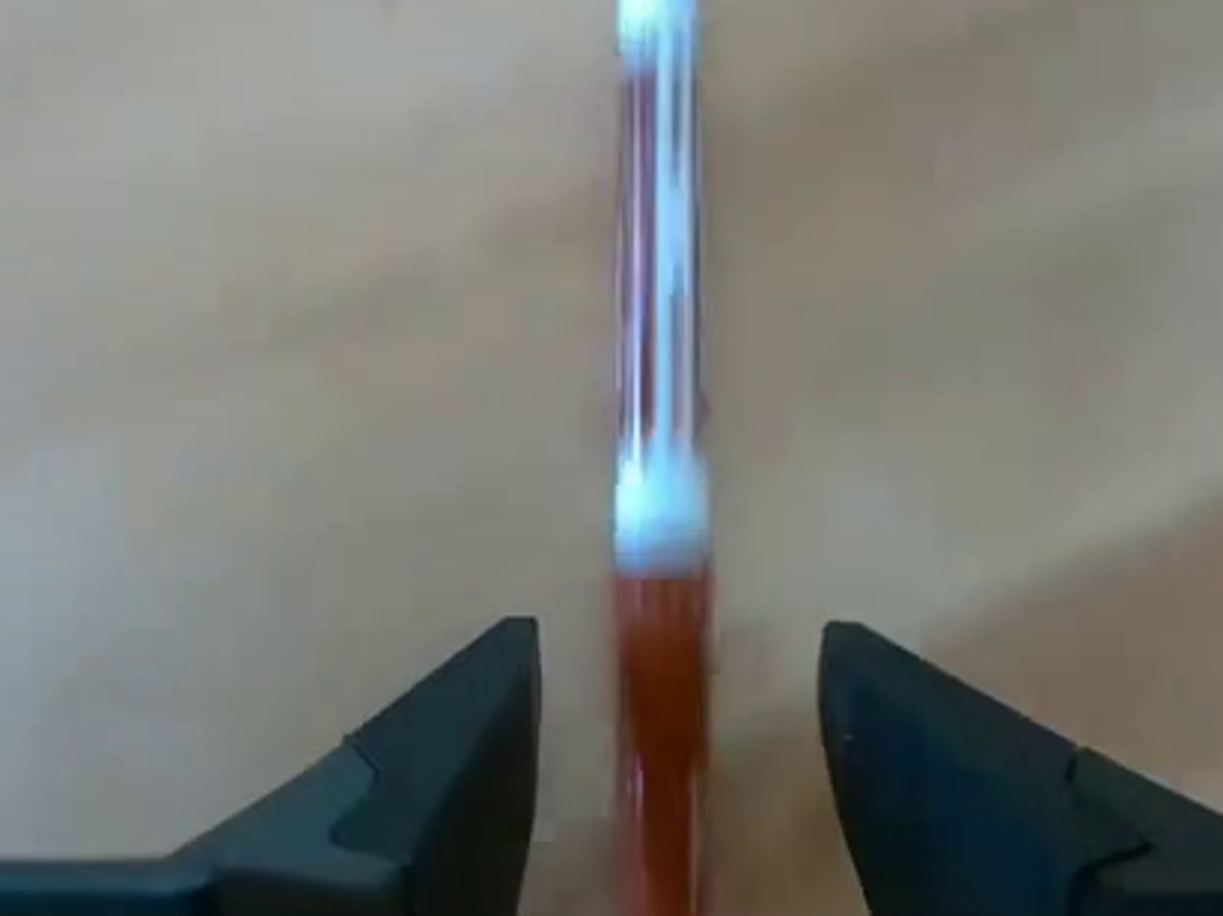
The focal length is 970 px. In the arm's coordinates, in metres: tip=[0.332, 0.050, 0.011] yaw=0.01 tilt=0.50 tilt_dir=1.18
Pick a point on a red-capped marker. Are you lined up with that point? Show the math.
Red-capped marker: at (662, 557)
Going straight down, the gripper lands at: (682, 671)
Gap right in the picture ~ -0.003 m
Gap up in the picture ~ 0.013 m
Picture right, in the arm's axes = (cos(yaw), sin(yaw)) = (cos(0.01), sin(0.01)) = (1.000, 0.010)
Picture up, in the arm's axes = (-sin(yaw), cos(yaw)) = (-0.010, 1.000)
Move = gap right * picture right + gap up * picture up = -0.003 * (1.000, 0.010) + 0.013 * (-0.010, 1.000) = (-0.003, 0.013) m
Target = tip + move = (0.332, 0.050) + (-0.003, 0.013) = (0.329, 0.063) m
Distance to move = sqrt((-0.003)**2 + 0.013**2) = 0.013 m
Lined up (within 0.02 m)? 0.013 < 0.02, so yes
